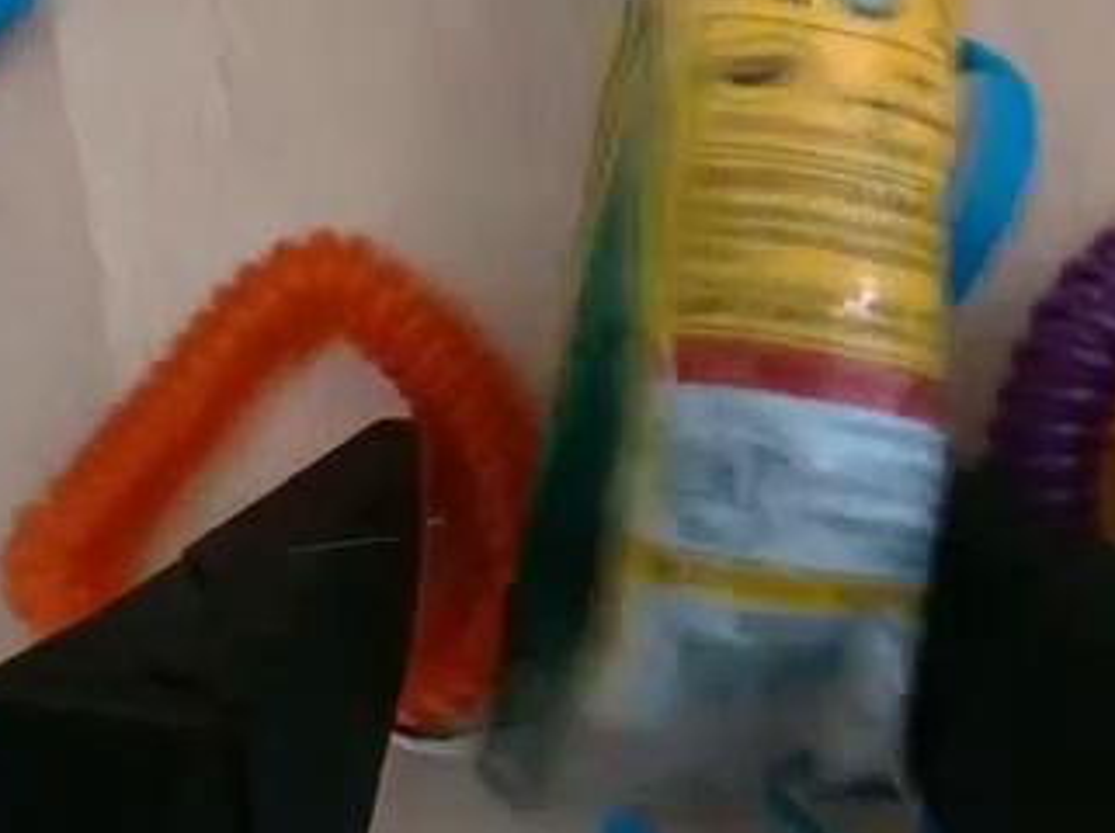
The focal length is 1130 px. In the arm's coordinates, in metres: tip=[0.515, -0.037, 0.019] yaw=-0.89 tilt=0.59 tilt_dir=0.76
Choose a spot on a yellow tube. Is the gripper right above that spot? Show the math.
Yellow tube: pixel (769, 300)
Where the gripper would land: (623, 475)
Offset right in the picture ≈ 0.009 m
Offset up in the picture ≈ 0.009 m
Picture right, in the arm's axes = (cos(yaw), sin(yaw)) = (cos(-0.89), sin(-0.89)) = (0.629, -0.777)
Picture up, in the arm's axes = (-sin(yaw), cos(yaw)) = (0.777, 0.629)
Move = offset right · picture right + offset up · picture up = 0.009 · (0.629, -0.777) + 0.009 · (0.777, 0.629) = (0.013, -0.001) m
Goal = tip + move = (0.515, -0.037) + (0.013, -0.001) = (0.528, -0.038) m
Length of the move = √(0.013² + (-0.001)²) = 0.013 m
Lined up (within 0.02 m)? 0.013 < 0.02, so yes
